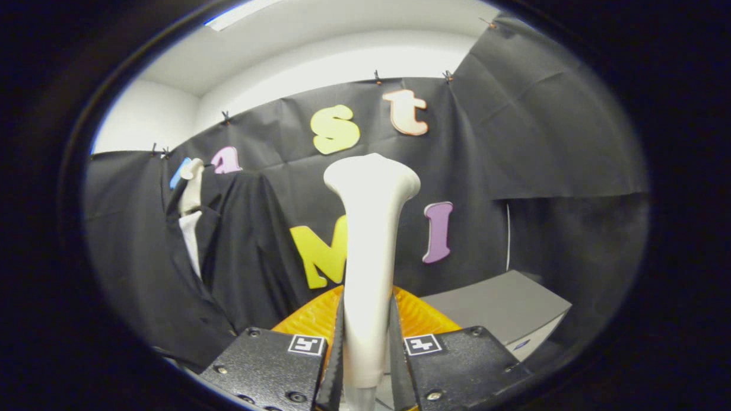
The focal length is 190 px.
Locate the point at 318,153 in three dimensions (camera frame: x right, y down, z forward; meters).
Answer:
(-0.191, -0.243, 0.732)

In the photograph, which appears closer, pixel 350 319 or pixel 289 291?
pixel 350 319

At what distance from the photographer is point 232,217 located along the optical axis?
12.01 inches

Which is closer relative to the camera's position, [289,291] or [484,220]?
[289,291]

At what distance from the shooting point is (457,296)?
0.427 meters

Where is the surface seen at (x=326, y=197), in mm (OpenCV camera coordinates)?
(-150, -37, 715)

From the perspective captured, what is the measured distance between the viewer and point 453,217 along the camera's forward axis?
742 mm

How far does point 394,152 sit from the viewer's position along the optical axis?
0.719 metres

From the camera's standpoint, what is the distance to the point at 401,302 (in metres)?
0.107

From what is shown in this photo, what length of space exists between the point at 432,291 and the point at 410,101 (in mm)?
990

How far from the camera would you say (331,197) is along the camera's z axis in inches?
28.21

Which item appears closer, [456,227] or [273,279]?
[273,279]

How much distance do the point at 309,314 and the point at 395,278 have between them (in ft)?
2.388

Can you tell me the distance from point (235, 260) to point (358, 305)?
0.990 ft

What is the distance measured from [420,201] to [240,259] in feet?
2.137

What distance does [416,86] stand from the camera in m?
0.705

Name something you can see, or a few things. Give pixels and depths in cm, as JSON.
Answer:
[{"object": "dark garment", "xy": [234, 261], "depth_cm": 28.1}]

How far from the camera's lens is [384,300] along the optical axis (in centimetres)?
10.8
